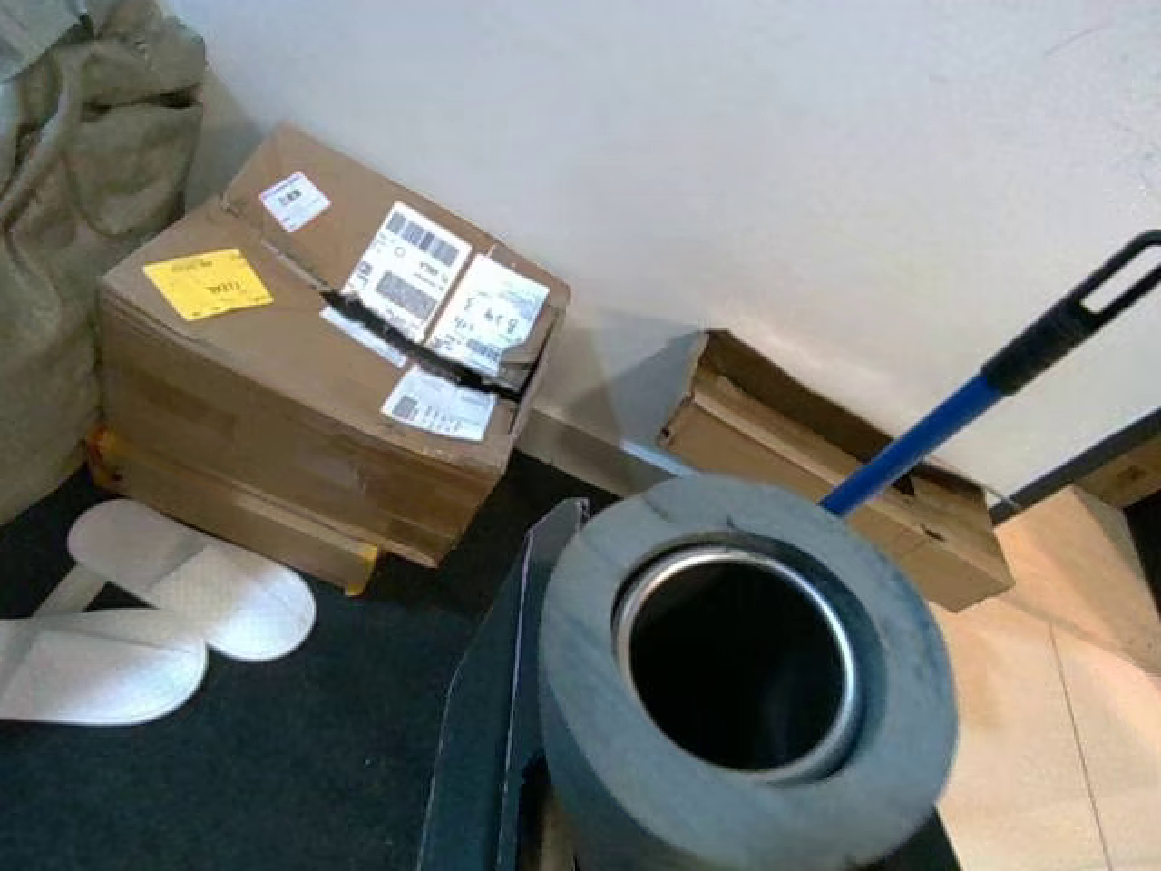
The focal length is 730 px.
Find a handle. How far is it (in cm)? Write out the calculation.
Location: (1071, 322)
Edge pixels: (1065, 296), (1095, 332)
Size in the image = √((1095 − 1065)² + (332 − 296)²) = 47 px
Real size ≈ 2.4 cm
Distance = focal length × real size / size in the image = 730 × 2.4 / 47 = 37.3 cm
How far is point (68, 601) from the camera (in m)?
0.73
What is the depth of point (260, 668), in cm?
77.2
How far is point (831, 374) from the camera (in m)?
0.90
